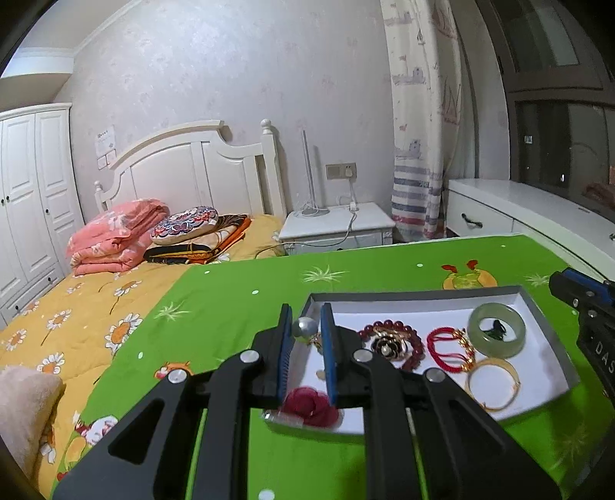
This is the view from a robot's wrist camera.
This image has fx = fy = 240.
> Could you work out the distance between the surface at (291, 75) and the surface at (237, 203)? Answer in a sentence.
The distance is about 0.84 m.
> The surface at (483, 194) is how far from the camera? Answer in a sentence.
The camera is 0.57 m from the surface at (483, 194).
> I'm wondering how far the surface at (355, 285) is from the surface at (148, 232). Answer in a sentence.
The distance is about 1.28 m.
